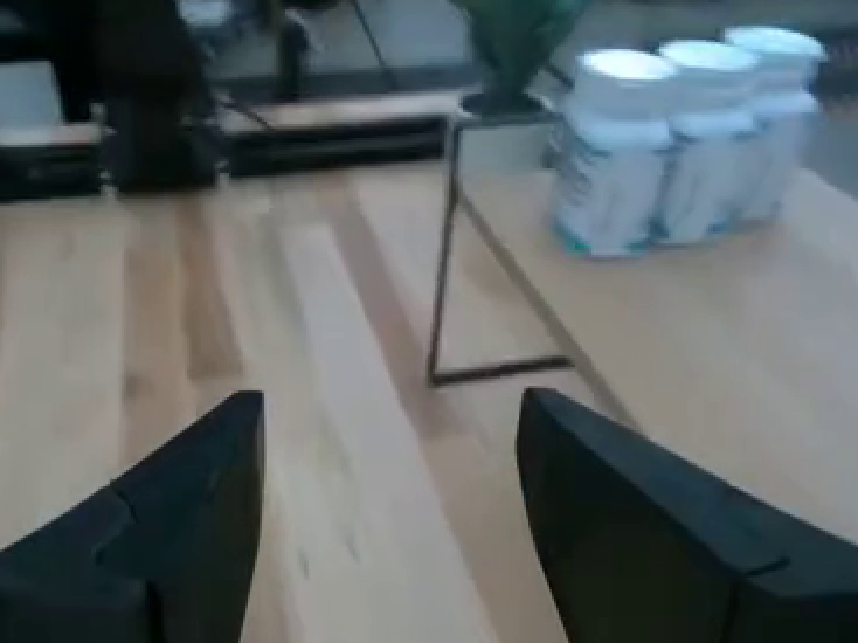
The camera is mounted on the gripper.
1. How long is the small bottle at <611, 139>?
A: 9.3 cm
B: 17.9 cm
A
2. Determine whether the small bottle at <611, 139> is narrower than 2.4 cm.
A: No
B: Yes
A
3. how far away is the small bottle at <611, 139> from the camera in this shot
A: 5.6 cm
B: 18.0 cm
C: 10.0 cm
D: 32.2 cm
D
